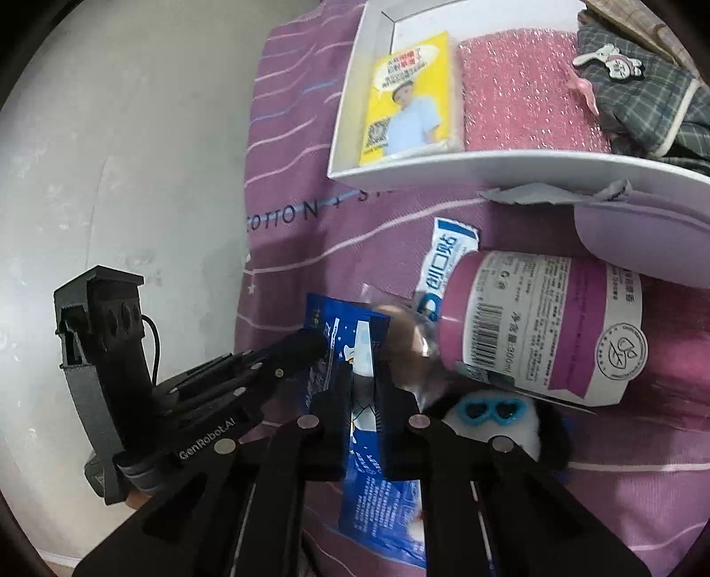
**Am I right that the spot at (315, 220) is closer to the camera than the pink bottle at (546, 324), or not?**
No

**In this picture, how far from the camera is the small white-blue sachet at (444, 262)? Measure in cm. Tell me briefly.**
The small white-blue sachet at (444, 262) sits 12.0 cm from the camera.

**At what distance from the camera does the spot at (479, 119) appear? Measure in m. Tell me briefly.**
The spot at (479, 119) sits 0.094 m from the camera.

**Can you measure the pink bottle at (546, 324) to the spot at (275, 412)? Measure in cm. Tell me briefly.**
The 3D distance between the pink bottle at (546, 324) and the spot at (275, 412) comes to 19.1 cm.

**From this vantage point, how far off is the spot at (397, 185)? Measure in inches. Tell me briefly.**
The camera is separated from the spot at (397, 185) by 5.1 in.

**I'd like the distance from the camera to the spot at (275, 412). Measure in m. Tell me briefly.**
The spot at (275, 412) appears at a camera distance of 0.191 m.

